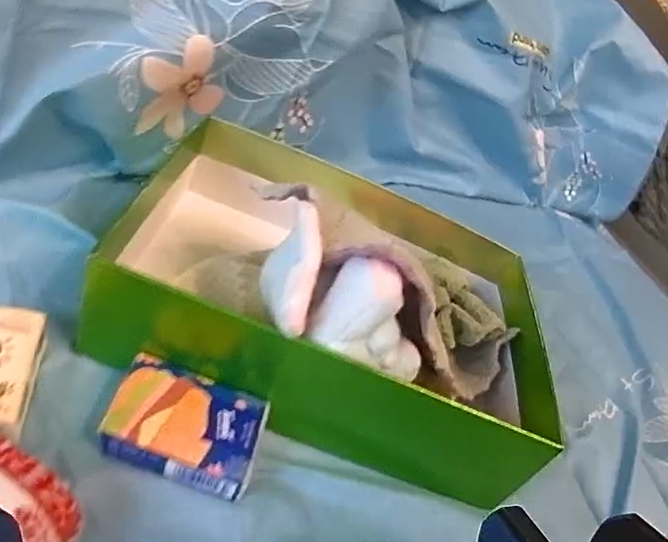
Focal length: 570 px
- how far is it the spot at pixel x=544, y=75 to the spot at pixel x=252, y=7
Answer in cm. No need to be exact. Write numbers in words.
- Forty-three centimetres.
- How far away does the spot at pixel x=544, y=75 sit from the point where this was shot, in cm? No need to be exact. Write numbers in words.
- Sixty-seven centimetres.
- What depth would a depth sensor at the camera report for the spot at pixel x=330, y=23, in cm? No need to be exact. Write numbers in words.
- Forty-five centimetres.
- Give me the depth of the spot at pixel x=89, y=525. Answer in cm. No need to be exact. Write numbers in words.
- Twenty-two centimetres.
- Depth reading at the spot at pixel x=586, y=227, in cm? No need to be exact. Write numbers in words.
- Eighty-nine centimetres.
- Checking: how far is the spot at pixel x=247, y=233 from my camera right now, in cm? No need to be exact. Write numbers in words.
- Forty-four centimetres.
